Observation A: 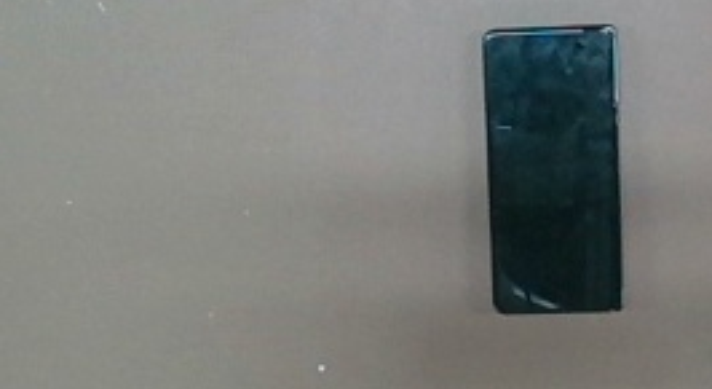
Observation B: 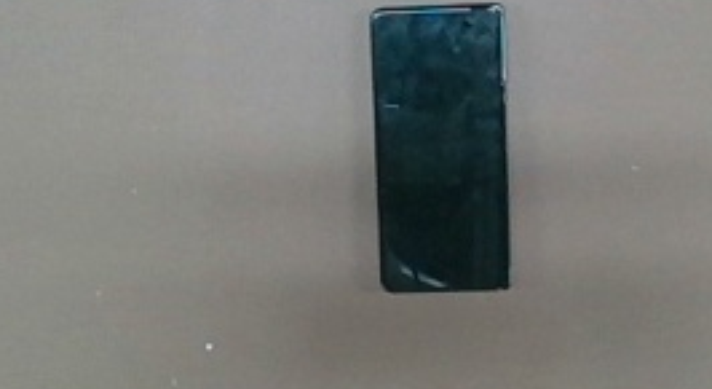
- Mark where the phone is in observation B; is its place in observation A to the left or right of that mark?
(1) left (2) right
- (2)
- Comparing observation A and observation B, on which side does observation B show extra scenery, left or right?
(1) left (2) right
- (2)
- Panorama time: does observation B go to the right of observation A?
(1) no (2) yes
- (2)
